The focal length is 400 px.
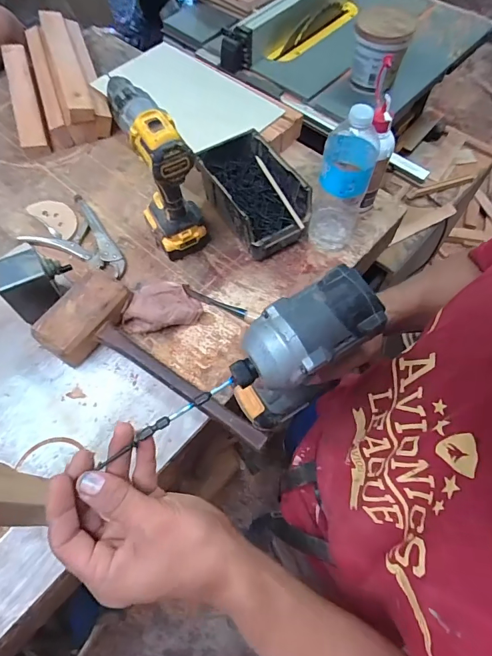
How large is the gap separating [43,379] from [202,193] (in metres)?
0.445

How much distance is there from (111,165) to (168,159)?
1.339ft

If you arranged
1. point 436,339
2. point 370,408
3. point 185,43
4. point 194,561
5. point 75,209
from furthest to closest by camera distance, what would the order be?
point 185,43
point 75,209
point 370,408
point 436,339
point 194,561

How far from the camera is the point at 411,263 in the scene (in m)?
1.148

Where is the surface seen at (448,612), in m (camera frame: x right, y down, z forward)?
(0.120, 0.169, 0.238)

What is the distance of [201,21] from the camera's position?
1.056 meters

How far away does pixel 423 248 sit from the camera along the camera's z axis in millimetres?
1154

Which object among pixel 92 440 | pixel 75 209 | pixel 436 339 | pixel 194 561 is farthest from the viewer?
pixel 75 209

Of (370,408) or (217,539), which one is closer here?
(217,539)

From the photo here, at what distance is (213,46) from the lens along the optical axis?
3.295ft

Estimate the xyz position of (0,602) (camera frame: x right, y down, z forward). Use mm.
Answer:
(-302, 337, 491)

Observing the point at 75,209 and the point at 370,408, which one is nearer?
the point at 370,408

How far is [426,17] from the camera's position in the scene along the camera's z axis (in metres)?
1.059

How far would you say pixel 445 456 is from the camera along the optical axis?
0.915 ft

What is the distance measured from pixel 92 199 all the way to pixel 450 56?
35.99 inches

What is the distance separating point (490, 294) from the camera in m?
0.289

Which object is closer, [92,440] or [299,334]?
[299,334]

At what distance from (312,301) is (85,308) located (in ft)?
1.431

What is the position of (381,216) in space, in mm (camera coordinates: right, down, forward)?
(264, -217, 776)

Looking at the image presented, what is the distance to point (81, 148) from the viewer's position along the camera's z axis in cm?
86.5

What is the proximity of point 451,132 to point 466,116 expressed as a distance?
1.330m

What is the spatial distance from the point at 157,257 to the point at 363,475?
51.9cm

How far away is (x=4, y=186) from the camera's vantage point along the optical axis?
2.705 feet
